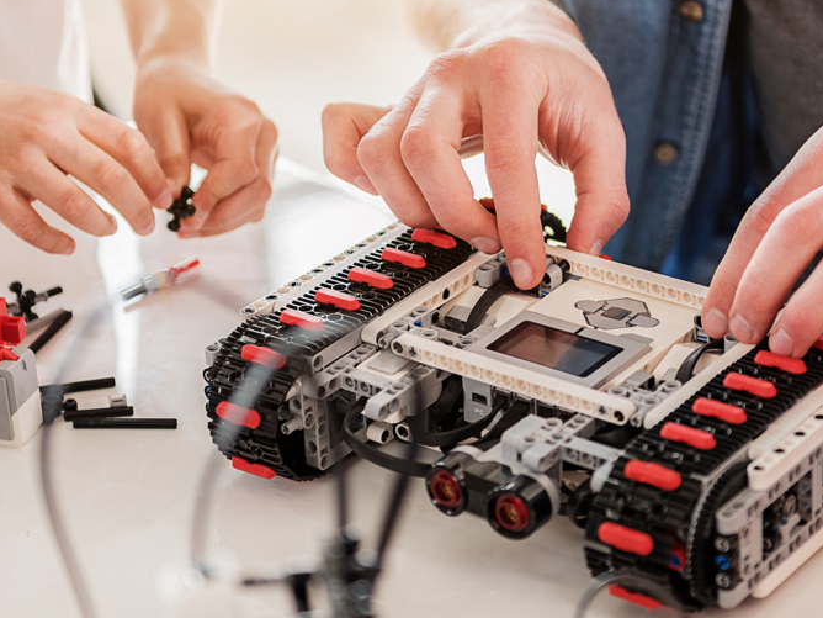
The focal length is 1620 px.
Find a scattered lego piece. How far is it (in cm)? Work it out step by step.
Position in the image: (126, 422)
Edge pixels: (72, 422), (176, 422)
Apparent span = 176 - 72 = 104 px
Real span ≈ 4.7 cm
Distance from the camera = focal length · real span / apparent span = 1620 · 4.7 / 104 = 73.2 cm
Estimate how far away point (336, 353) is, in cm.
68.3
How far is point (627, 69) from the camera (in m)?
0.979
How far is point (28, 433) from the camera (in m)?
0.731
